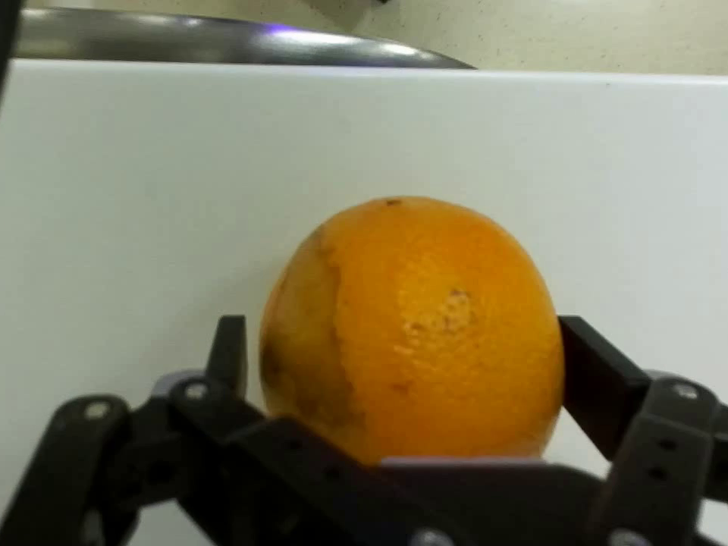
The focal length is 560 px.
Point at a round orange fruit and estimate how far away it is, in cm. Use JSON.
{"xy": [414, 351], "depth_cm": 12.6}
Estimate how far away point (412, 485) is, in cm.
9.0
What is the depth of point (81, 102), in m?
0.191
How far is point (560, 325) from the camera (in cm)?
14.9
